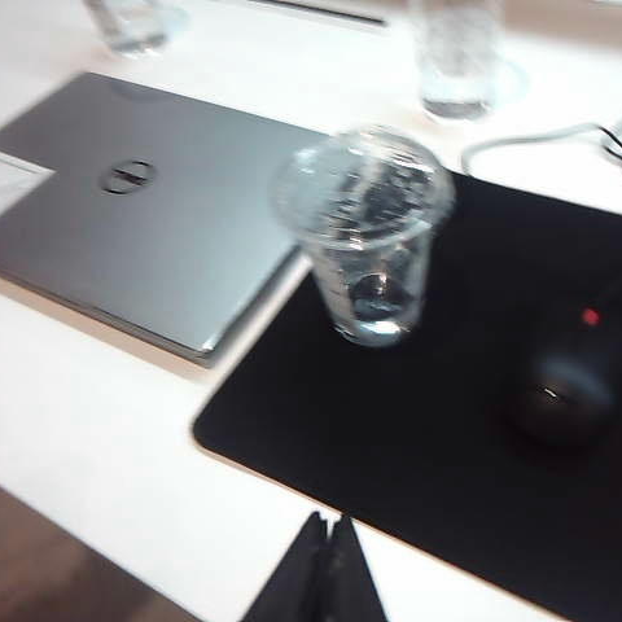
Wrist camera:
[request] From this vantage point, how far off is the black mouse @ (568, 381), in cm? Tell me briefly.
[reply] Close to 32.3 cm.
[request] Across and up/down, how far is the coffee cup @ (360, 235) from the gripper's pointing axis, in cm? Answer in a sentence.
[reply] The alignment correction needed for the coffee cup @ (360, 235) in the tool frame is 0.9 cm to the left and 4.0 cm down.
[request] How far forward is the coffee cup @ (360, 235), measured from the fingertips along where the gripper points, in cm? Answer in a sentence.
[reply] The coffee cup @ (360, 235) is 20.6 cm ahead.
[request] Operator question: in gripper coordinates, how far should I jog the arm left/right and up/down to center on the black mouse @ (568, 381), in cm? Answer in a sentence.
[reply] It's 10.3 cm to the right and 12.1 cm down.
